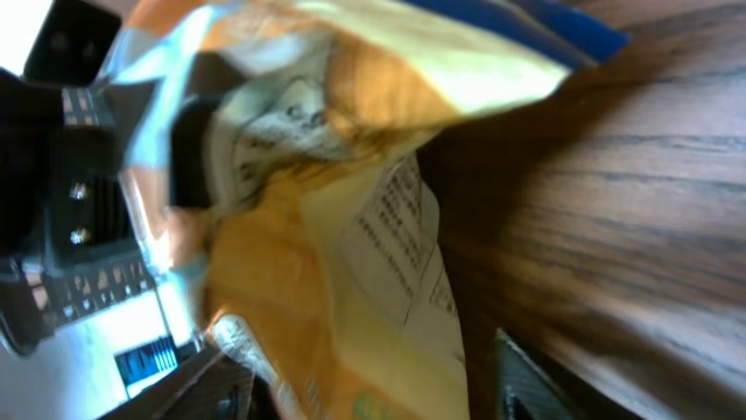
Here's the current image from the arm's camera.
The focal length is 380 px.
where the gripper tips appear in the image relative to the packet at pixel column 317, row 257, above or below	Below.
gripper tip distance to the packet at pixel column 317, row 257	31 mm.
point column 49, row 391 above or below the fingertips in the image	Below.
